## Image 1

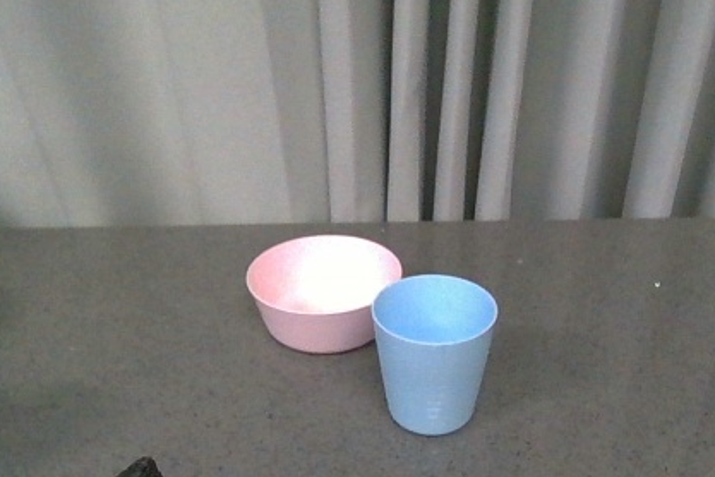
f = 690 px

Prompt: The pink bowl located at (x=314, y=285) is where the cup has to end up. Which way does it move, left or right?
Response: left

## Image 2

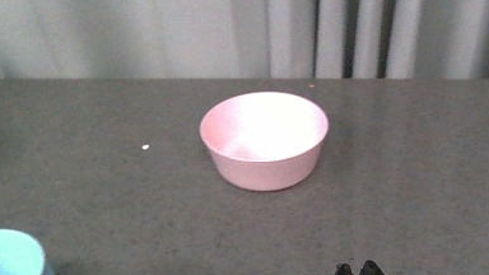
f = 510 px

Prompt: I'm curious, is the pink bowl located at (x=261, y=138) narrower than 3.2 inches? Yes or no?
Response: No.

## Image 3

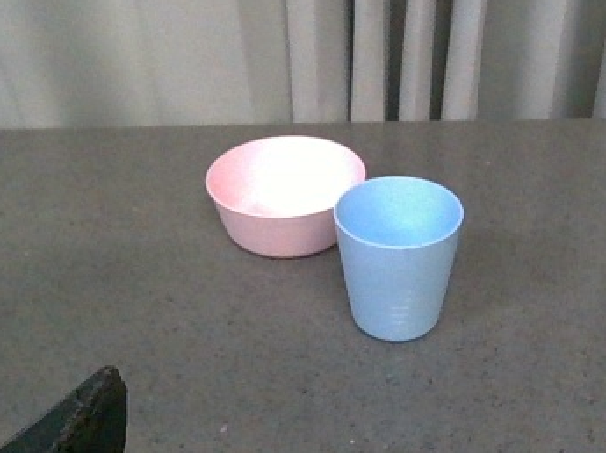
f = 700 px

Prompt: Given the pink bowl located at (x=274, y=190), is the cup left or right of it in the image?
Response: right

